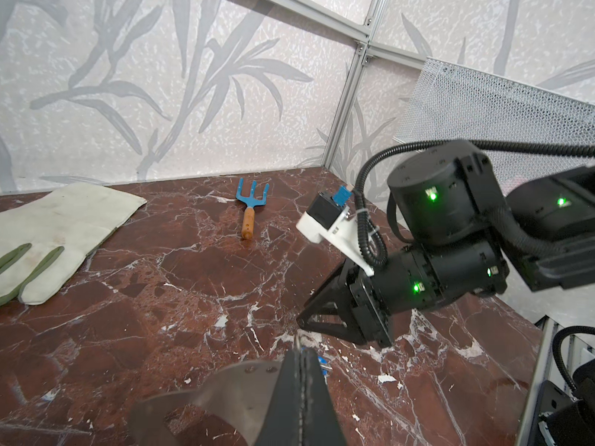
the spot at pixel [140, 83] camera distance (millimeters) ... 495
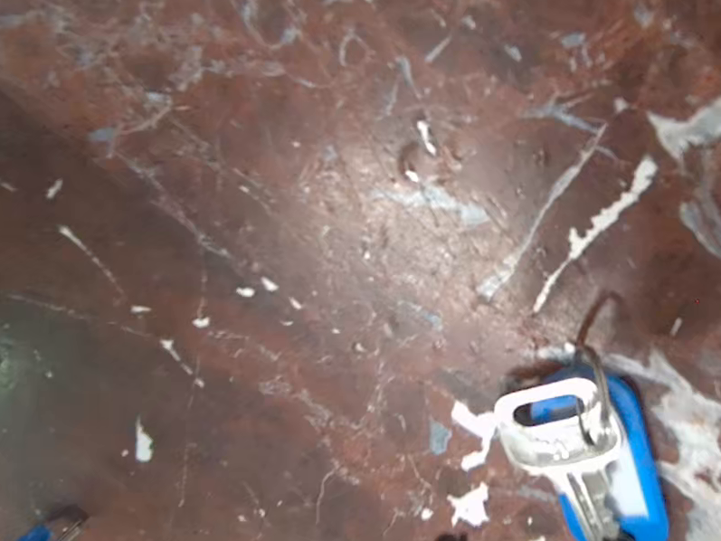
the spot at pixel [270, 105] camera distance (millimeters) ... 116
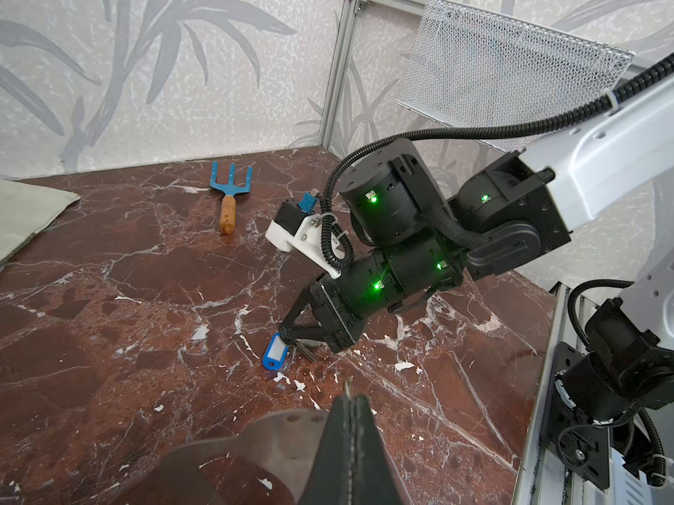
the spot at pixel [547, 297] camera distance (millimeters) ... 557
